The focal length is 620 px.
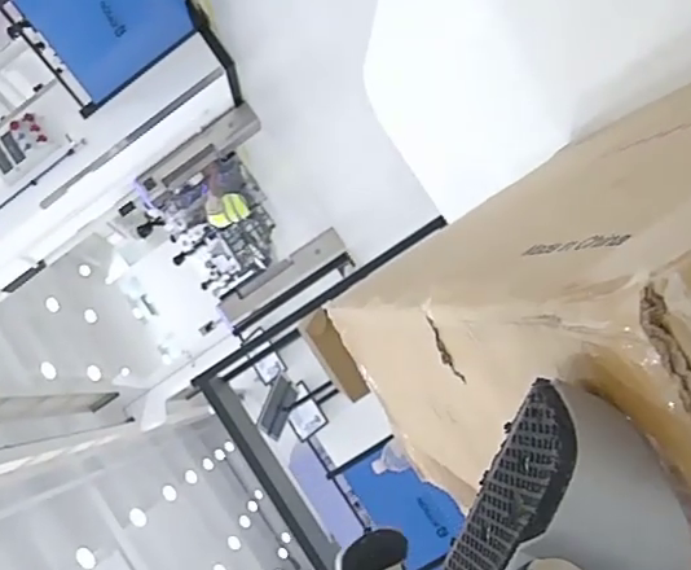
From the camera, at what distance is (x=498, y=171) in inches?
18.98

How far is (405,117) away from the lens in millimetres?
577

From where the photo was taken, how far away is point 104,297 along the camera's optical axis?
20.826ft

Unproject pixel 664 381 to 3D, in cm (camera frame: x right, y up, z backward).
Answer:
(4.5, -1.4, -9.5)

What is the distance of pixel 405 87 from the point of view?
0.534m

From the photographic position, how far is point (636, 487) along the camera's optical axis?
0.096m

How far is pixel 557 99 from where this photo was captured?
0.376m

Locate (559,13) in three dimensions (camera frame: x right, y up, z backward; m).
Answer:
(0.097, 0.127, -0.330)

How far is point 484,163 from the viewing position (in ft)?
1.633

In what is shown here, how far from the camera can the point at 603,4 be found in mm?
302

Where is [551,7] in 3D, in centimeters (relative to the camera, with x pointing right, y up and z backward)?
(9.4, 13.1, -33.2)

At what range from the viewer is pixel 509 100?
1.364 feet
